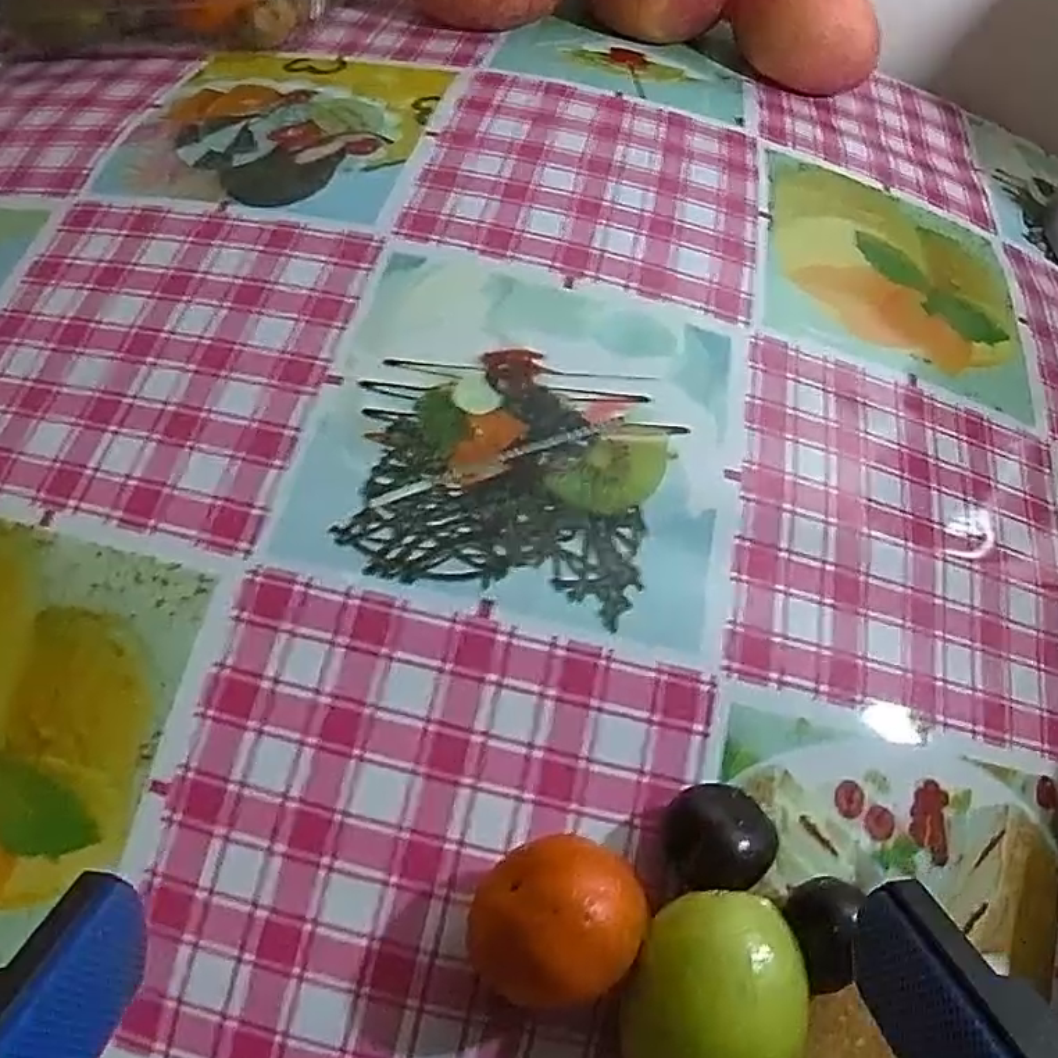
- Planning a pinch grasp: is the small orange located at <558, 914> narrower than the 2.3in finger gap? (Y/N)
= Y
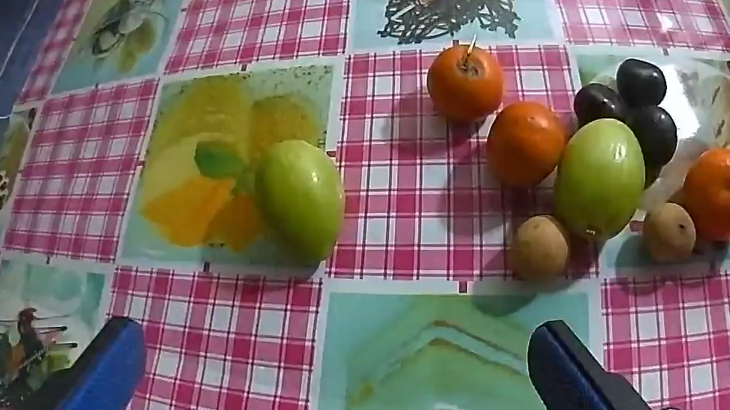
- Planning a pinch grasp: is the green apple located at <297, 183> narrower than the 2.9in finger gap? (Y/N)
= Y
